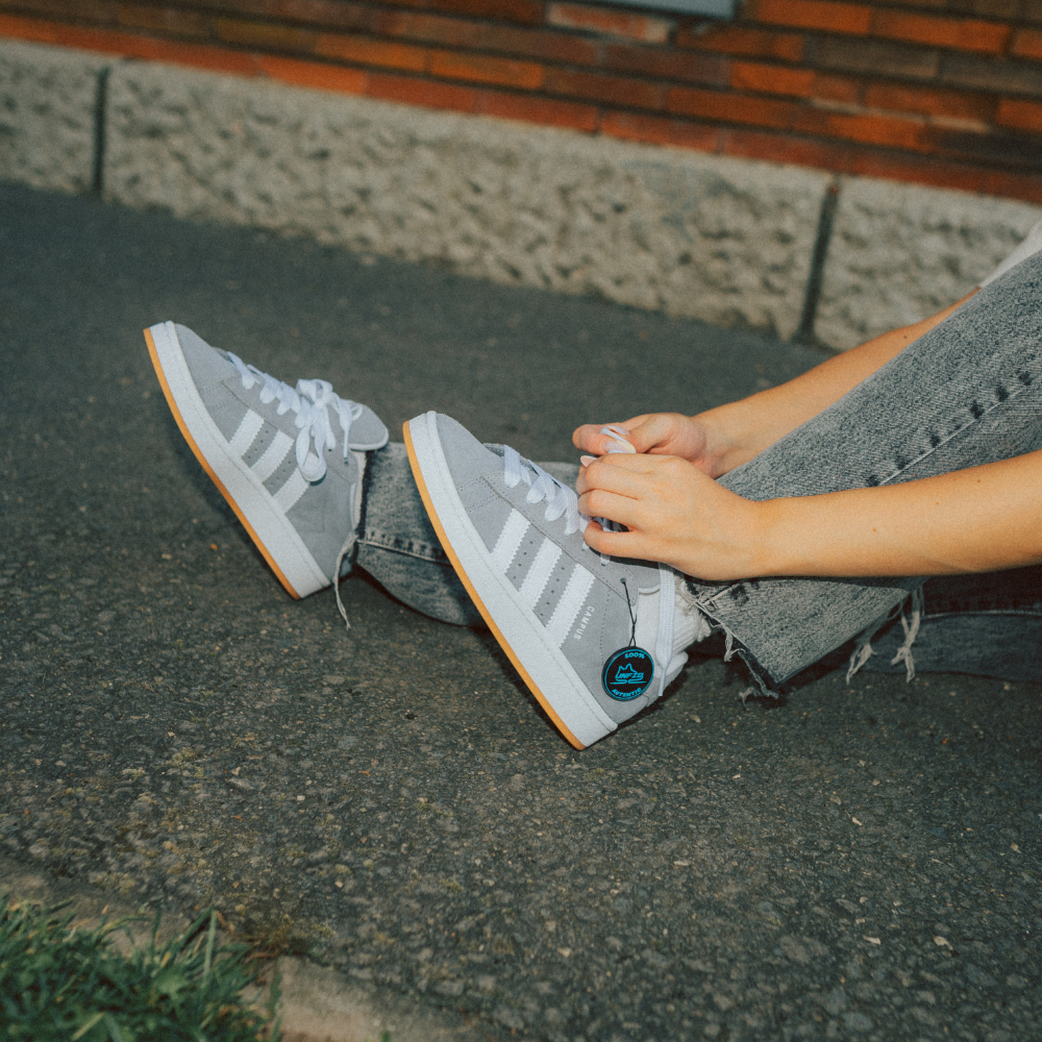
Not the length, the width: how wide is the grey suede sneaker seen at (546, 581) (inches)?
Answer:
It measures about 3.6 inches.
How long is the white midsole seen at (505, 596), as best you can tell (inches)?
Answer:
Around 10.4 inches long.
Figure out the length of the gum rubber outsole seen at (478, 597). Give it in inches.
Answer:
around 10.3 inches
